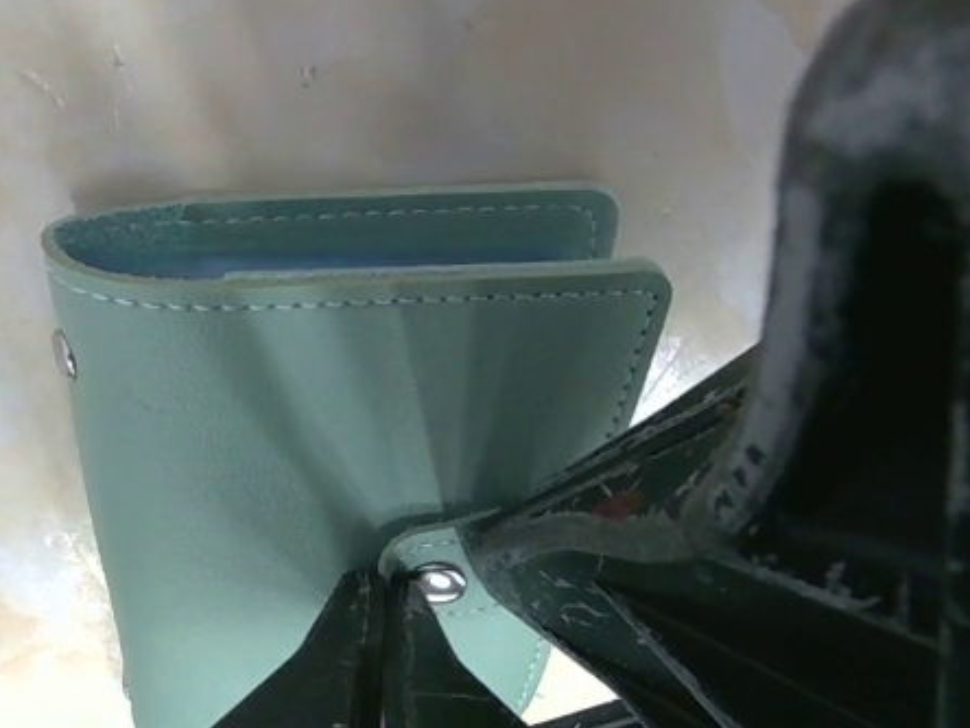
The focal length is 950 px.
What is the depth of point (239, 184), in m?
0.121
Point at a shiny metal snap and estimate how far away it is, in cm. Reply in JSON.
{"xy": [438, 576], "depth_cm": 14.6}
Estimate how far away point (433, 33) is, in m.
0.112
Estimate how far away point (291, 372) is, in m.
0.121
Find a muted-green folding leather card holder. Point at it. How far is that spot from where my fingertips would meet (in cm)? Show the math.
Where the fingertips would meet: pixel (380, 606), depth: about 14.9 cm
Muted-green folding leather card holder: pixel (361, 357), depth: about 12.2 cm
Forward = object depth - fingertip depth = 12.2 - 14.9 = -2.7 cm
Right of the fingertips: about -0.2 cm
Down from the fingertips: about -3.5 cm
Distance = sqrt(forward^2 + right^2 + down^2) = sqrt((-2.7)^2 + (-0.2)^2 + (-3.5)^2) = 4.4 cm
